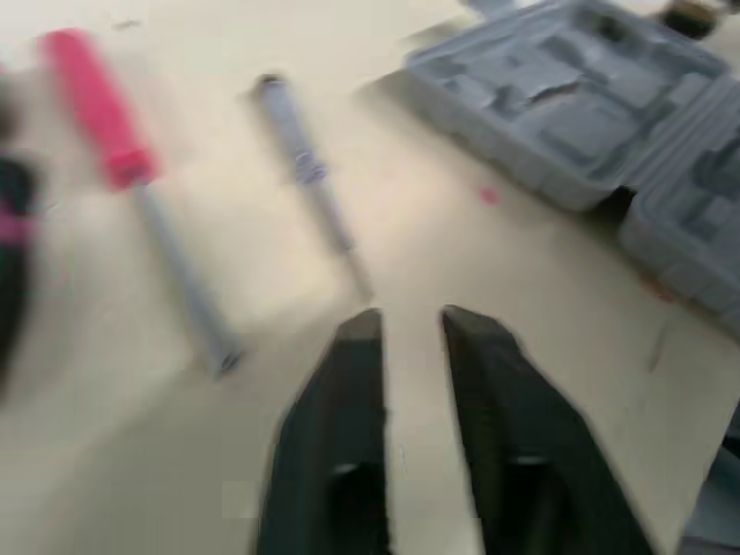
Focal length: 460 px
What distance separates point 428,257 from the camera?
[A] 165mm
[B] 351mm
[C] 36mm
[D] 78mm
A

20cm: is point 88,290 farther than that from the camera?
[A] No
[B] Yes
A

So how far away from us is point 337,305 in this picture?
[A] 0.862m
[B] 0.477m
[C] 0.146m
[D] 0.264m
C

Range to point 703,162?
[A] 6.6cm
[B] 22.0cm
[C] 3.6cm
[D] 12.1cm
B

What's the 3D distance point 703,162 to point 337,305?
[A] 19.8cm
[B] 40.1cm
A

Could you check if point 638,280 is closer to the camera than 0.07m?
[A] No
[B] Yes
A

